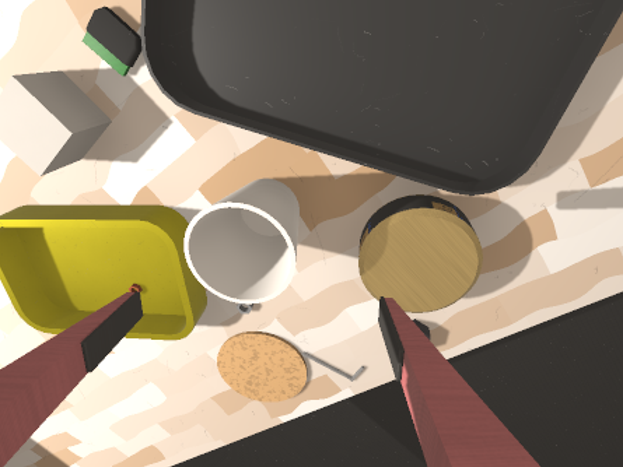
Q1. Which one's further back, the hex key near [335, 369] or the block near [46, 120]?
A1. hex key

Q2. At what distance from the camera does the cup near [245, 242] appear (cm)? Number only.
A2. 30.1

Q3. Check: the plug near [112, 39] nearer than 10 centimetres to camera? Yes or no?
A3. No.

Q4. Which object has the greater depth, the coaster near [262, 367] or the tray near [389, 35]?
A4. coaster

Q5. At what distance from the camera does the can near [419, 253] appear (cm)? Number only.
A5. 27.1

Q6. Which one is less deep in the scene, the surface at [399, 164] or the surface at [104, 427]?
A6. surface at [399, 164]

